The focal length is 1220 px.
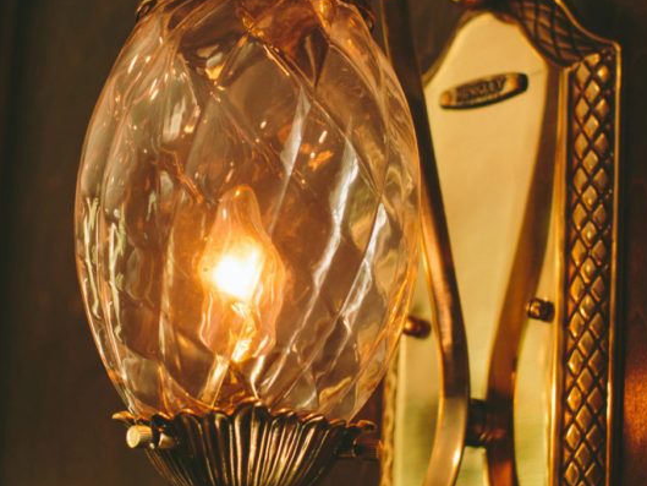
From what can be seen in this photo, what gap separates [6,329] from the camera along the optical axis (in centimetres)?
92

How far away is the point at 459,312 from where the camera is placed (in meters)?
0.57

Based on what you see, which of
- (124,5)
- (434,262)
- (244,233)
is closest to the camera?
(244,233)

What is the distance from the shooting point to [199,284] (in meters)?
0.46

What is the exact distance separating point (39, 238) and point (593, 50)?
0.48 m

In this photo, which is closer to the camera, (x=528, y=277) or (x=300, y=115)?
(x=300, y=115)

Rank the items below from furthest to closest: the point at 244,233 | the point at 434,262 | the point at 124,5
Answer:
1. the point at 124,5
2. the point at 434,262
3. the point at 244,233

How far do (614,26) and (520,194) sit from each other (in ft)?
0.33

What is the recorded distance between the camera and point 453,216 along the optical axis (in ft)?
2.14

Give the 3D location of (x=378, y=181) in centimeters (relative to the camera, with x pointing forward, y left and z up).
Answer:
(47, -2, 2)

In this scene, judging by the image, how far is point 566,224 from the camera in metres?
0.60

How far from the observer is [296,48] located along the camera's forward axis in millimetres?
477

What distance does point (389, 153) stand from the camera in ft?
1.58

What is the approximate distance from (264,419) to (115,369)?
2.6 inches

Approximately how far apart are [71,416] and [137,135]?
442 mm

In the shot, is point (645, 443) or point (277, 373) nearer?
point (277, 373)

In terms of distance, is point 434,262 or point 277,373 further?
point 434,262

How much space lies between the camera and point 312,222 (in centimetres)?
46

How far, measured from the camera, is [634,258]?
0.60 metres

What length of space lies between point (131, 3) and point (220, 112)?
469 mm

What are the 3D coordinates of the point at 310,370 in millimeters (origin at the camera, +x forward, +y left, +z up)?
(464, 5, -48)

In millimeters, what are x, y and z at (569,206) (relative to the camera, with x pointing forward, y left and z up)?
(605, -121, 18)
